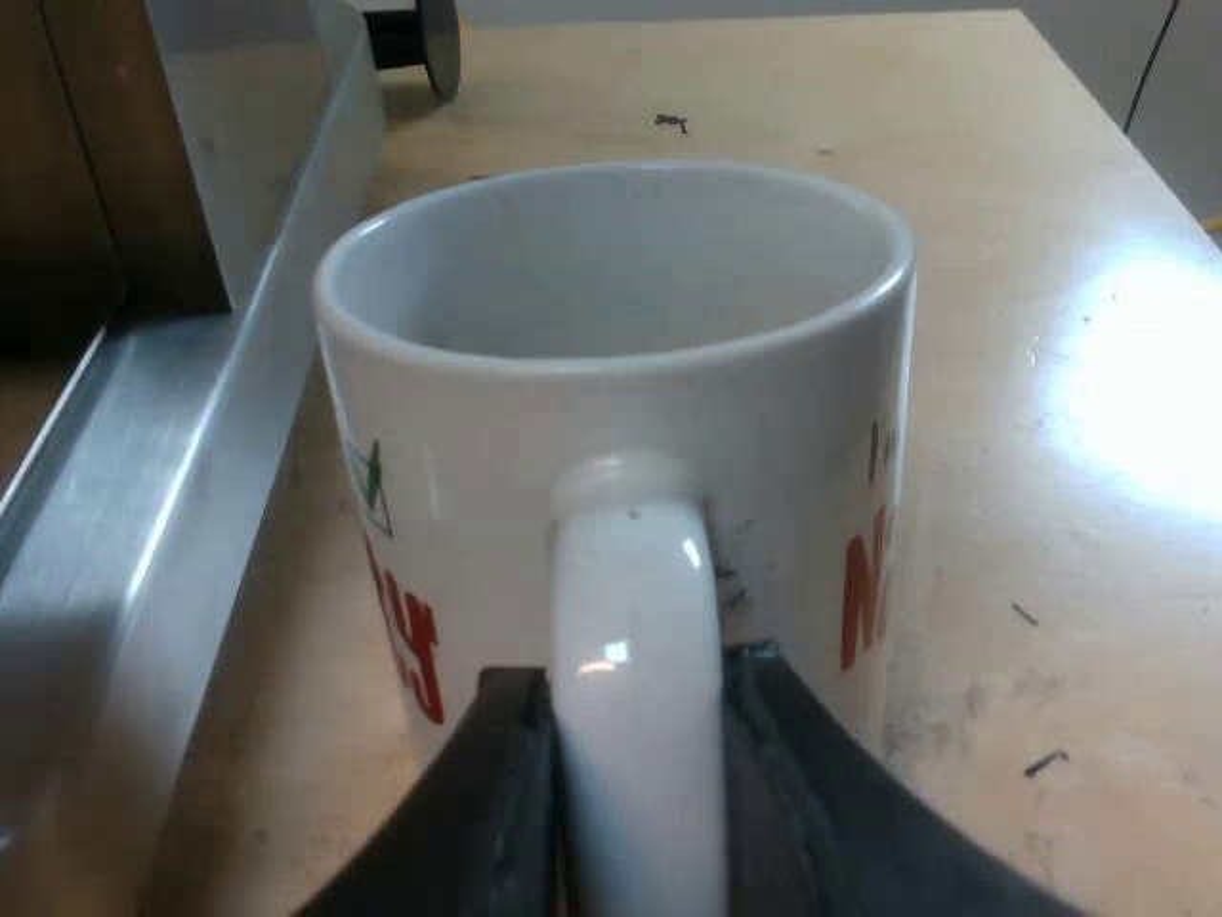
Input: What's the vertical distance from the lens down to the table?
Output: 18cm
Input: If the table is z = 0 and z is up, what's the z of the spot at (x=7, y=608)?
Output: 6cm
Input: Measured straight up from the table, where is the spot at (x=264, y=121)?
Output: 7cm
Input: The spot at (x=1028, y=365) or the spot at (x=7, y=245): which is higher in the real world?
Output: the spot at (x=7, y=245)
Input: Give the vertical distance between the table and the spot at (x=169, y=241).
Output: 7cm
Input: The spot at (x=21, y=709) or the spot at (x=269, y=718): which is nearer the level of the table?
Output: the spot at (x=269, y=718)
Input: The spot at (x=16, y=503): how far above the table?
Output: 6cm
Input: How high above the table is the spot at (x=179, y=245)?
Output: 7cm
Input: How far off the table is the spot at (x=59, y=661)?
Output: 5cm
